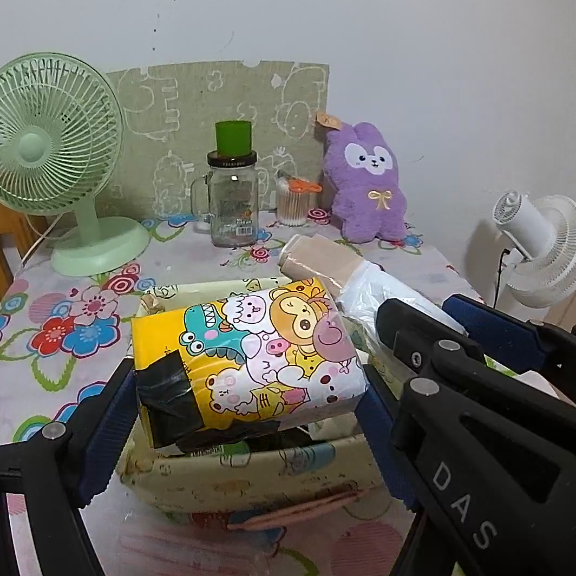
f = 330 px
Query: Hmm, which would you say is smaller in real life, the purple plush toy or the small cotton-swab jar?
Result: small cotton-swab jar
Query: With the green lid as the fixed target, is the glossy cartoon-printed pack moved down or up in the image?
Result: up
Query: Must the green desk fan go left or right to be in the horizontal centre of the picture?
Result: right
Query: If someone slid the small cotton-swab jar over to the glossy cartoon-printed pack, would it travel up or down in the frame?
Result: down
